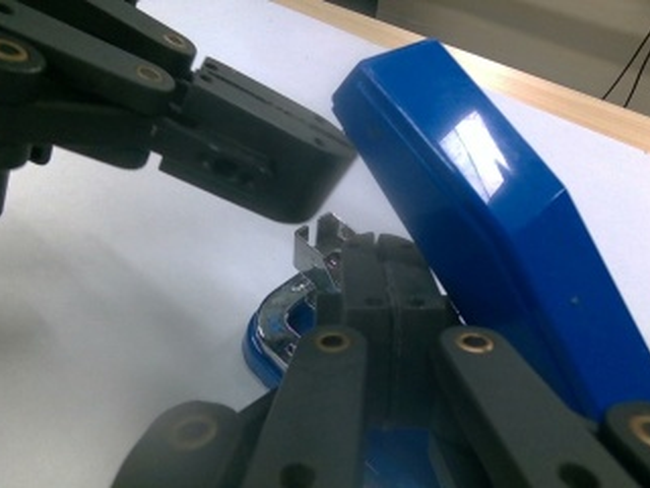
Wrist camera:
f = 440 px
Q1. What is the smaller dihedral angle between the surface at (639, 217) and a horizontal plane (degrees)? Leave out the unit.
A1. 0

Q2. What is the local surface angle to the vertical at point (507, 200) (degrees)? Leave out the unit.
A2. 61

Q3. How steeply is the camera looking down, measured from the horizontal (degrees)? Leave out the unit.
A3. 45

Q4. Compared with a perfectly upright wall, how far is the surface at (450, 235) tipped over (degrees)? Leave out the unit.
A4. 8

